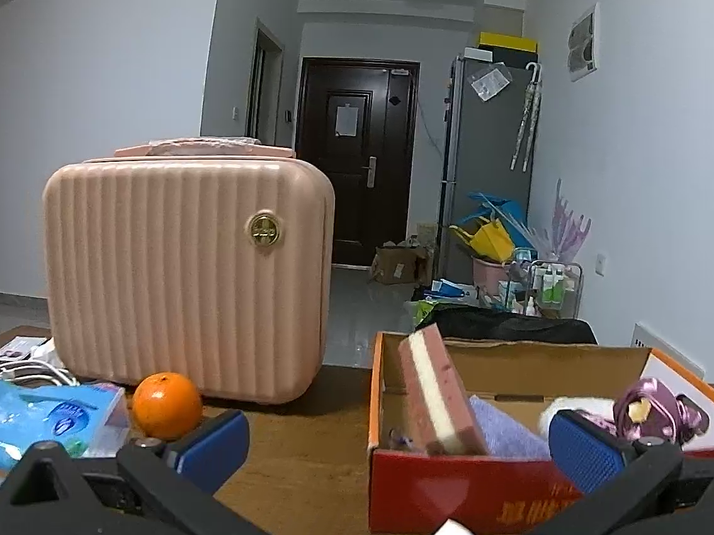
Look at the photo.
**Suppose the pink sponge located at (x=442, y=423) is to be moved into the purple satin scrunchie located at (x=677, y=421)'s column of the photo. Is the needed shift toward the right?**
Yes

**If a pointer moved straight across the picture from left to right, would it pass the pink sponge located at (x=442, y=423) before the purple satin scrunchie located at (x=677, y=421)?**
Yes

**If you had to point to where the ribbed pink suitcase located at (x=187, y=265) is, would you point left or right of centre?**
Left

